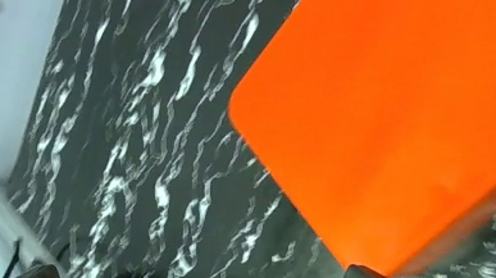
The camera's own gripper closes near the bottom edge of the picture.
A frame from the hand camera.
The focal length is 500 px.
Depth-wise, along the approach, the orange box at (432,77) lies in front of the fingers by 0.161 meters.
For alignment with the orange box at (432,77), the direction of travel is right.
